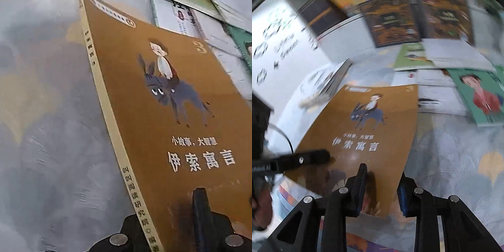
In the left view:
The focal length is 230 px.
How far is point (70, 224) from where the picture was taken?
A. 134 millimetres
B. 30 millimetres
C. 49 millimetres
D. 81 millimetres
A
Give me the depth of the scattered books at (220, 5).
A. 131 millimetres
B. 284 millimetres
B
Quick sanity check: point (51, 210) more than 93 millimetres out from the camera?
A. Yes
B. No
A
